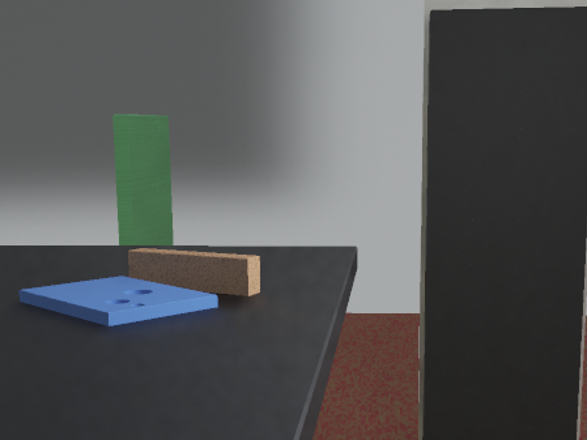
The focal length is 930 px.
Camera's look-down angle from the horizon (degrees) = 6
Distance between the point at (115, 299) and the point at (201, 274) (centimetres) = 10
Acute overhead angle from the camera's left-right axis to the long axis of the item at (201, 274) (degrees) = 29
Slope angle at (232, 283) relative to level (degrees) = 90
